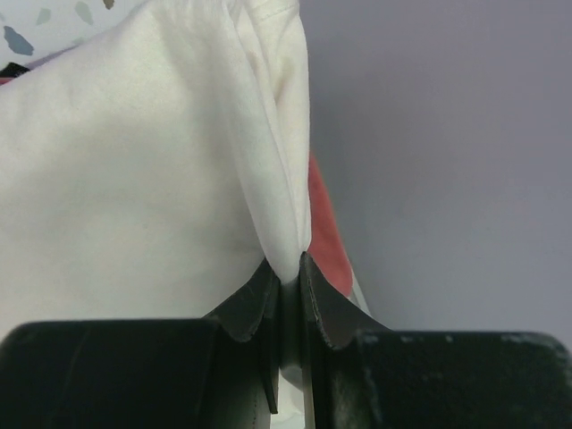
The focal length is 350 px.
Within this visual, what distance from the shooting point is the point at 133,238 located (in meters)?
0.154

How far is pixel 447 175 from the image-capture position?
286 mm

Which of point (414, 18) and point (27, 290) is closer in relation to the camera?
point (27, 290)

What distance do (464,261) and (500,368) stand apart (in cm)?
31.1

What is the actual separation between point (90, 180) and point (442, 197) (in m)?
0.263

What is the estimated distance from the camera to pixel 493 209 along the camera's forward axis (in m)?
0.268

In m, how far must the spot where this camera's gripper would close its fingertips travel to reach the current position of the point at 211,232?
0.037

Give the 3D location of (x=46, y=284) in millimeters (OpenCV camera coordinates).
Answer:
(-110, 29, 155)

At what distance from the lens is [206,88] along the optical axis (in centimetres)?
13.5

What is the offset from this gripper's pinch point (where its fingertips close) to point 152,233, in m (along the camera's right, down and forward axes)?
(-0.061, -0.012, 0.005)

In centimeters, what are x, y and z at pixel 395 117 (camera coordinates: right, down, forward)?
(8.8, -8.8, 30.2)

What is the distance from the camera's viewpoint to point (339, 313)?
0.084 meters

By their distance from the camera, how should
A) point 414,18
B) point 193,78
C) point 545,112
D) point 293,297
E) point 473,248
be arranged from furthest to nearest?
point 473,248 → point 414,18 → point 545,112 → point 193,78 → point 293,297

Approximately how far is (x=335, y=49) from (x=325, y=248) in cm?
18.6

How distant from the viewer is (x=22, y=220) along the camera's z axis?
0.145 meters

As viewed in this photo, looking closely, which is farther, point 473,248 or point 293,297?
point 473,248

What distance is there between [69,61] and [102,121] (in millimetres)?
27

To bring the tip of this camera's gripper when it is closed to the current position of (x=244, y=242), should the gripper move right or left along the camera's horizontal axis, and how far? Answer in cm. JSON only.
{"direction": "left", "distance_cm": 2.0}

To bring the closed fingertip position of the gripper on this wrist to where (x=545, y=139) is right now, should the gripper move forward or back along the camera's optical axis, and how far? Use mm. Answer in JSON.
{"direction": "forward", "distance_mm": 70}

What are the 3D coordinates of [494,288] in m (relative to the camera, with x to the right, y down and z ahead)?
(0.172, 0.058, 0.298)

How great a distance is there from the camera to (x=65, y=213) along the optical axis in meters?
0.147

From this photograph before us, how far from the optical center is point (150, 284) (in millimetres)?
160

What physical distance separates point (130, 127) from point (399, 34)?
220 millimetres

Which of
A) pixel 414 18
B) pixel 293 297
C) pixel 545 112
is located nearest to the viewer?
pixel 293 297

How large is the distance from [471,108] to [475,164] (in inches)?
1.64

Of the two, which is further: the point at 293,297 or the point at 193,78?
the point at 193,78

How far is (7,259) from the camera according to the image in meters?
0.149
